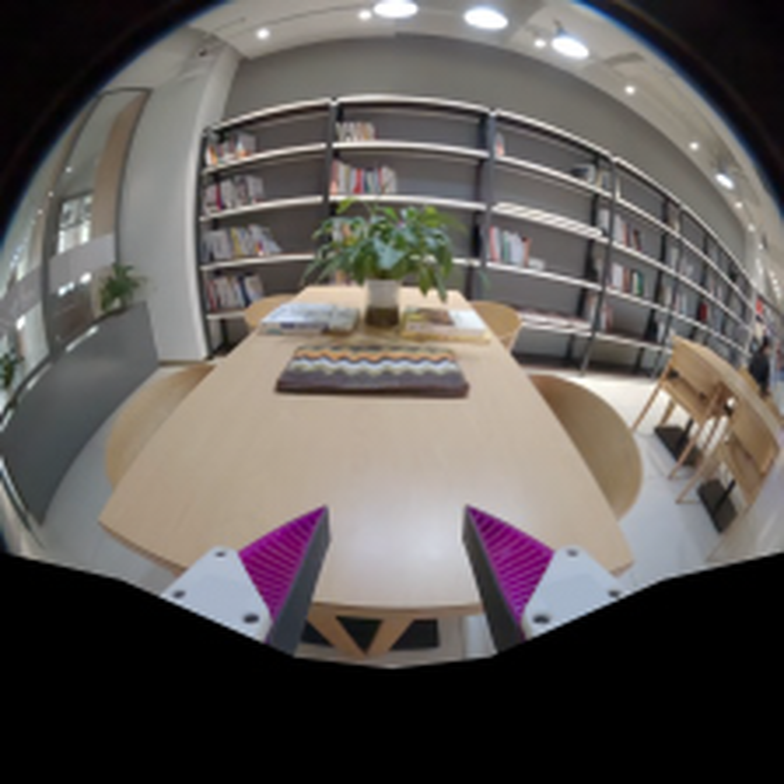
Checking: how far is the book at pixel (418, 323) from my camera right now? 76.2 centimeters.
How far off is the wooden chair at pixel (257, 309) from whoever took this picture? Approximately 107.3 centimeters.
